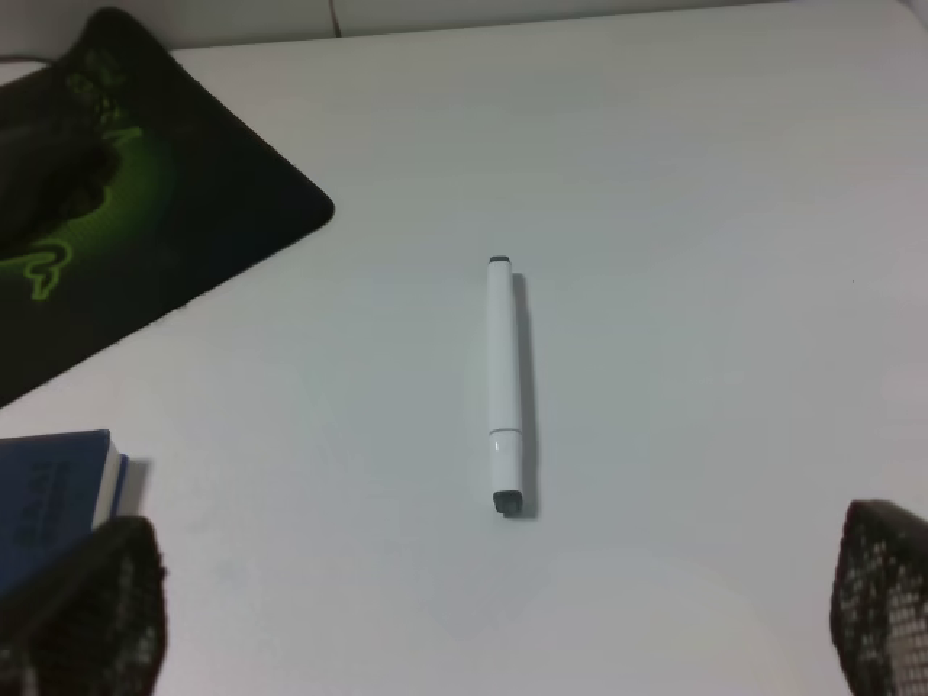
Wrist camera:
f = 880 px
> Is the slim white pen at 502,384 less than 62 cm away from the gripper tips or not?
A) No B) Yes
B
